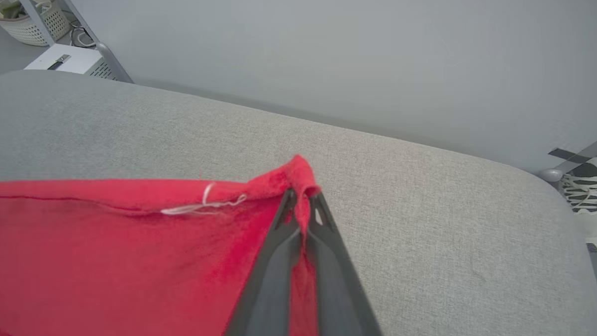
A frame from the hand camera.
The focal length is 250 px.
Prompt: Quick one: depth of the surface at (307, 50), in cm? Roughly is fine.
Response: I'd estimate 46 cm.

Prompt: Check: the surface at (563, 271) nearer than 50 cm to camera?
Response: yes

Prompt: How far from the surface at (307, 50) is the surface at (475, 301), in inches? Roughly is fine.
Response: approx 18 in

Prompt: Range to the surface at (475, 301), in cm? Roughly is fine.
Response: Roughly 24 cm from the viewpoint.

